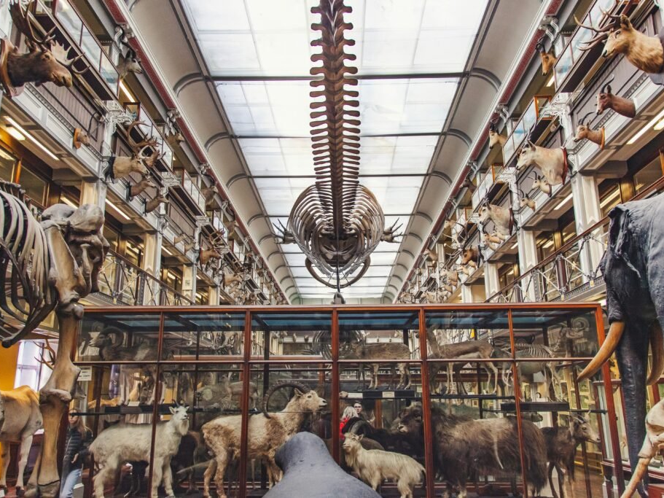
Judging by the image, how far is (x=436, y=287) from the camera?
82.1 ft

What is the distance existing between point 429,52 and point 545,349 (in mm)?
10218

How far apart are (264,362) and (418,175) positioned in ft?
53.0

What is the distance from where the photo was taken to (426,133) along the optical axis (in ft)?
58.3

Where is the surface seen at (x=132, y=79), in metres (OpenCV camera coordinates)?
(-5.01, -4.25, 13.47)

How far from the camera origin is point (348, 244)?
10.2m

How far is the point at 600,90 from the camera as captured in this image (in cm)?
986

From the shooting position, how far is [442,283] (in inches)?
942

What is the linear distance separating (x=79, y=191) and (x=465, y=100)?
11.0 m

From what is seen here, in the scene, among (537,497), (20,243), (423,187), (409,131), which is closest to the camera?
(20,243)

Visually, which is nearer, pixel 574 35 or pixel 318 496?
pixel 318 496

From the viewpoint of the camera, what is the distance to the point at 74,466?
18.4 ft

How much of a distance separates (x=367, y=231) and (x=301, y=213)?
132 cm

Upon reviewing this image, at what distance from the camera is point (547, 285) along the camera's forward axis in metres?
12.6

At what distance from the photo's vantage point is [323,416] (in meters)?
5.71

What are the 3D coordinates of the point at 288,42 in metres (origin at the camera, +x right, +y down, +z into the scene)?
(-1.08, -5.20, 13.48)

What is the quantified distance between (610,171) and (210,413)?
30.1ft

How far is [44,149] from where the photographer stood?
984cm

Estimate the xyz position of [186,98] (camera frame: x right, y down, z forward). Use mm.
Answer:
(-4346, -4501, 15988)

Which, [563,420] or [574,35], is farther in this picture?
[574,35]

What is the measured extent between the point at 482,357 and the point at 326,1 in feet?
13.9

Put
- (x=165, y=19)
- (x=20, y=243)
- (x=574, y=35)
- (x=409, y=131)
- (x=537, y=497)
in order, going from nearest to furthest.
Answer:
(x=20, y=243) < (x=537, y=497) < (x=574, y=35) < (x=165, y=19) < (x=409, y=131)

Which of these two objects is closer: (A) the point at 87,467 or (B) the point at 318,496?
(B) the point at 318,496
